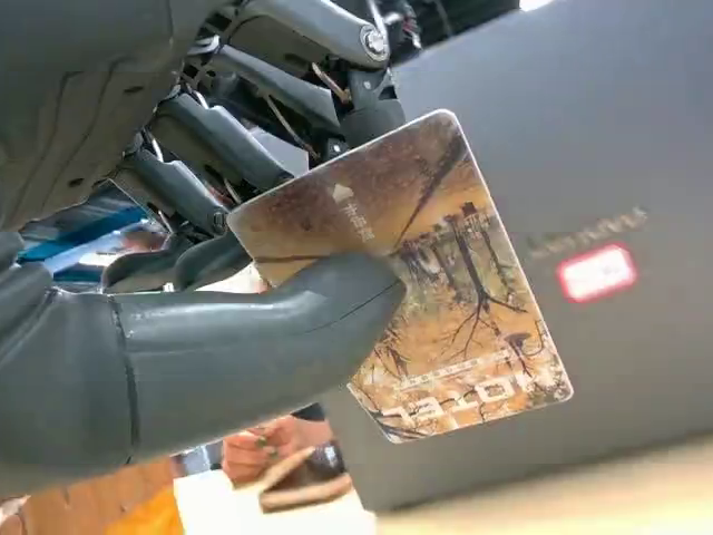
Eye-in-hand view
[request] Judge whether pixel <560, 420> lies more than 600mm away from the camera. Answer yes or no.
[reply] no
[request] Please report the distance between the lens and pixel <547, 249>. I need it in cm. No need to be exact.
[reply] Estimated at 28cm.
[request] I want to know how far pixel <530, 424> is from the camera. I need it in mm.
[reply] 299mm or so.
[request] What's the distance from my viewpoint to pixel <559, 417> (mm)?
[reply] Somewhere near 295mm.
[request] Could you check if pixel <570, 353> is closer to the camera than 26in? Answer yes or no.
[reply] yes
